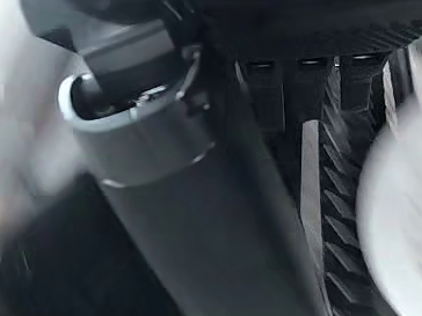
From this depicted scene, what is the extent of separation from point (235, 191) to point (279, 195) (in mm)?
14

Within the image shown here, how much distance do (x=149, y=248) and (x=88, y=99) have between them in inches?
1.13

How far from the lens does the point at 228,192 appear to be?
61mm

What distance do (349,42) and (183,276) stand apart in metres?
0.055

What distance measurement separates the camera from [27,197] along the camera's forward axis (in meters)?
0.191

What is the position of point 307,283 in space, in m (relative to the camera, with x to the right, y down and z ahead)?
(0.023, 0.029, 0.080)

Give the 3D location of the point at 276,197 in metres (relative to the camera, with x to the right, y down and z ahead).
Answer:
(0.013, 0.008, 0.070)

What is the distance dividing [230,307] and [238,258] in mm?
14

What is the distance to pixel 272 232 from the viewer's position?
69mm

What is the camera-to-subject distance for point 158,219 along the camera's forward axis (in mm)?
63

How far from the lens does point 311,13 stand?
0.168ft

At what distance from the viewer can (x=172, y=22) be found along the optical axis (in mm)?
51

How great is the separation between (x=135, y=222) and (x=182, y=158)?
17 millimetres

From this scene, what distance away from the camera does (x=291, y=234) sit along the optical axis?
7.5 cm

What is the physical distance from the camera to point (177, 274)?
0.070 m

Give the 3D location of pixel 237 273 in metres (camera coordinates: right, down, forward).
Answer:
(0.005, 0.023, 0.070)

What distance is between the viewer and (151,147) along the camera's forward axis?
55mm
